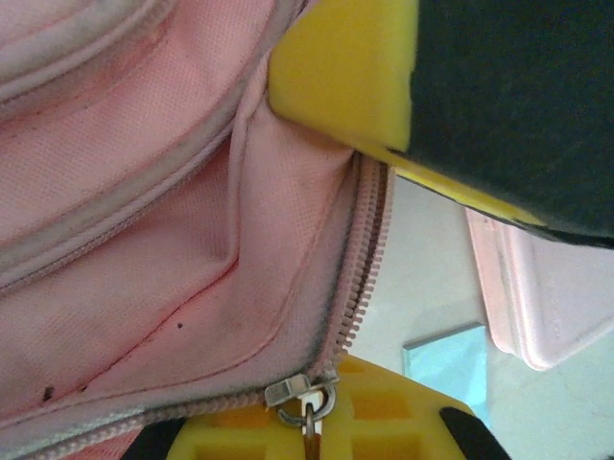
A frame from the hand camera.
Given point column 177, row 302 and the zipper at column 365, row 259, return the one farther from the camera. point column 177, row 302
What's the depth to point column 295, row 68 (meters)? 0.078
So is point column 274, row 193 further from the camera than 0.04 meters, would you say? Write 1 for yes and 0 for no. 1
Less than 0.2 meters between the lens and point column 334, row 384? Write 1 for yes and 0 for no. 1
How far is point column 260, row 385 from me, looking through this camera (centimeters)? 7.2
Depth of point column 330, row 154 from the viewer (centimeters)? 8.2
